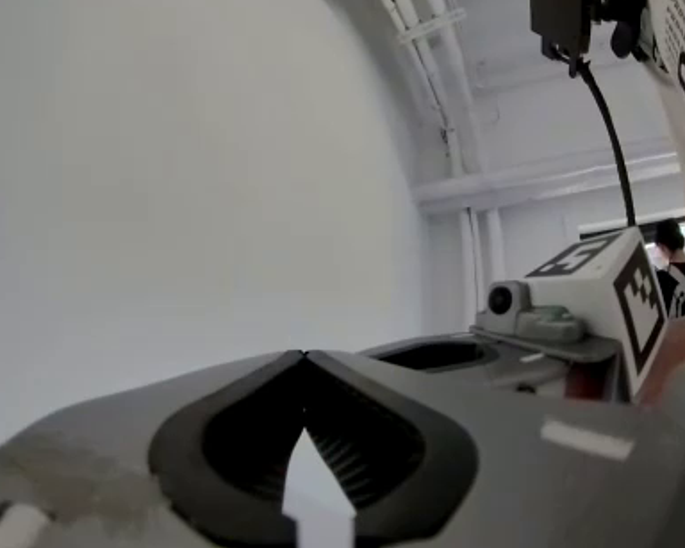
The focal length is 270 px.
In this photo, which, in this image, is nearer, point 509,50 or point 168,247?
point 168,247

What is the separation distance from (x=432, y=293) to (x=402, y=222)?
840 mm

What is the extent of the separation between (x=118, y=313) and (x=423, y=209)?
215.6 cm

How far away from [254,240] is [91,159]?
42.9 cm

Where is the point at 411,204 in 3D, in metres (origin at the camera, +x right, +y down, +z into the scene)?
(0.524, -0.504, 1.972)

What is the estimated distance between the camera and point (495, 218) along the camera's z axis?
2053 millimetres

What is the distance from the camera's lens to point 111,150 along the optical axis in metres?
0.348

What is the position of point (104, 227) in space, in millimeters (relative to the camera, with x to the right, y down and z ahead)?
(-418, -62, 360)

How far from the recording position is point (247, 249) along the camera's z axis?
66.0 centimetres

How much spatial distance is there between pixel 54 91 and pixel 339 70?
4.116ft

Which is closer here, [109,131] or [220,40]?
[109,131]

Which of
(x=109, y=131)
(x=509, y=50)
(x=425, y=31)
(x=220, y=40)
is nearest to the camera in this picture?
(x=109, y=131)

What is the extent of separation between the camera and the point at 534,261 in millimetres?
2024

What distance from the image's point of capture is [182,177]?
0.488m

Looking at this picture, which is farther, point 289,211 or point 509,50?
point 509,50

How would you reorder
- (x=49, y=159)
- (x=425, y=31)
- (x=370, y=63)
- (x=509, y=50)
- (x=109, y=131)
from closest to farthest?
(x=49, y=159) → (x=109, y=131) → (x=425, y=31) → (x=370, y=63) → (x=509, y=50)

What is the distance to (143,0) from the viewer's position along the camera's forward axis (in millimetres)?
309

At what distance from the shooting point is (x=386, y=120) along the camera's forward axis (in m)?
1.635

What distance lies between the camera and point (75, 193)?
30.7cm

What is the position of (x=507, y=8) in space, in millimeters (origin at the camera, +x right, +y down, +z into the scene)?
(1547, -2096, 1456)

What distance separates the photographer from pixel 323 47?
0.995m

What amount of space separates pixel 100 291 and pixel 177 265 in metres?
0.163

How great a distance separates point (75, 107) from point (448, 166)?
2.517 meters
